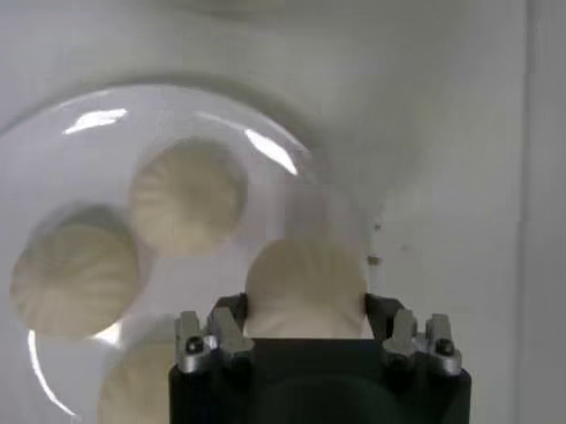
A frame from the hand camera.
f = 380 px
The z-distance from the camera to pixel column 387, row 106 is 0.382 m.
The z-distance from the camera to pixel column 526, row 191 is 0.369 m.
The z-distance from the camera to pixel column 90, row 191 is 0.312 m.
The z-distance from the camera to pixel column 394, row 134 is 0.382 m.
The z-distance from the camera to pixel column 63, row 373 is 0.304 m.
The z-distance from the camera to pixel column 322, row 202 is 0.359 m.
